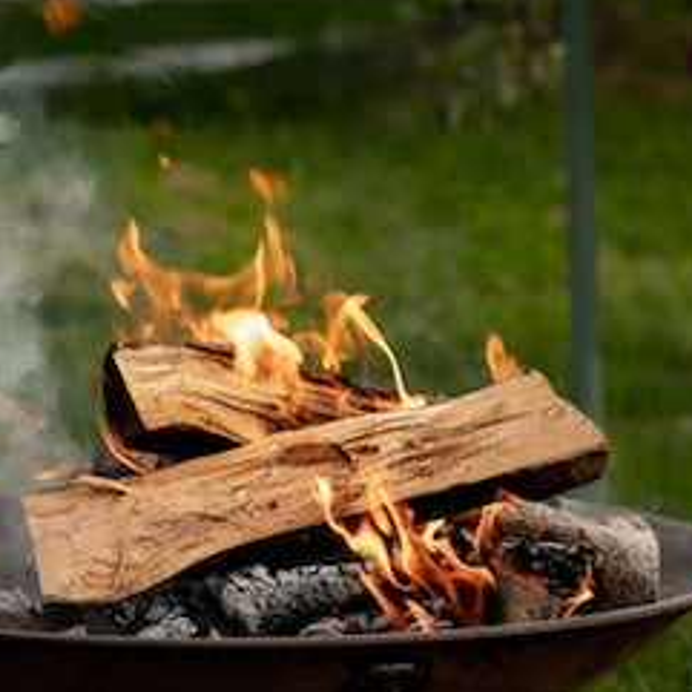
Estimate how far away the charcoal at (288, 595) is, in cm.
365.2
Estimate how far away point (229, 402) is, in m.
3.783
